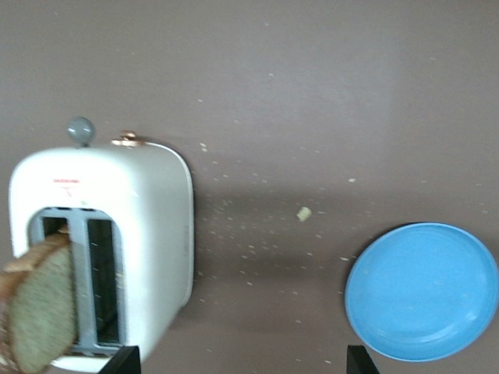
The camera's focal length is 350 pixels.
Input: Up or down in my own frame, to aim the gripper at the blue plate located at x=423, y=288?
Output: Move down.
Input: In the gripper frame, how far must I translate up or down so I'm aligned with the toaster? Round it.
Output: It's 7 centimetres up.
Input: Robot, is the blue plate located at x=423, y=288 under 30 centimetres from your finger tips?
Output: no
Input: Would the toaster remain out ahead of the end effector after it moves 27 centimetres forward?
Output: no
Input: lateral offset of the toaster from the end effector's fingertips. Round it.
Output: From here, 12 centimetres to the left.
